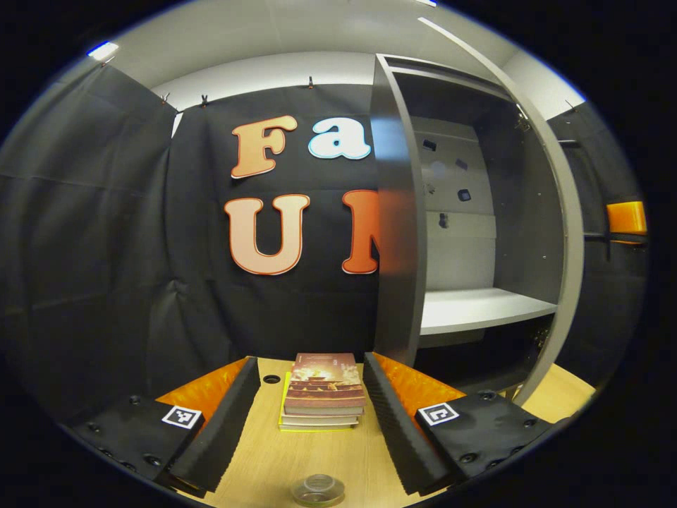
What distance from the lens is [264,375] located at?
61.4 cm

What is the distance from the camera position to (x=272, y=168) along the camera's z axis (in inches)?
28.81

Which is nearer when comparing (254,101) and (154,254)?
(154,254)

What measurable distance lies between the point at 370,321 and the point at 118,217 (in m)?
0.960

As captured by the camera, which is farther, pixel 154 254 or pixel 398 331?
pixel 154 254

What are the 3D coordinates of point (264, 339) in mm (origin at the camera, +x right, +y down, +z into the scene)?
(-278, 378, 784)

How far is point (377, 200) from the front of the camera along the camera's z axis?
0.698 meters

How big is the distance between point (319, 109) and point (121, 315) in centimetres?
115.0

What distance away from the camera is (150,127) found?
526 mm

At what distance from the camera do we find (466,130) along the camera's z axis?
0.577 m

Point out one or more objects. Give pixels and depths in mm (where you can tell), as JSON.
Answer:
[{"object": "wooden table", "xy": [281, 458]}, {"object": "cabinet", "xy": [398, 233], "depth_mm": 431}]

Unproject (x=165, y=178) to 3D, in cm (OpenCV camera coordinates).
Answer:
(-70.2, -36.3, 67.7)

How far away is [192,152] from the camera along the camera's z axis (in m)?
0.706

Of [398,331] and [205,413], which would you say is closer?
[205,413]

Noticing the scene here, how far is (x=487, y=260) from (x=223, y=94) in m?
1.411

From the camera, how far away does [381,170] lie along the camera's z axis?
54.7cm

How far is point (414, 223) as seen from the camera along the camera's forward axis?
32.5 centimetres

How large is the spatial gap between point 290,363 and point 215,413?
771 millimetres
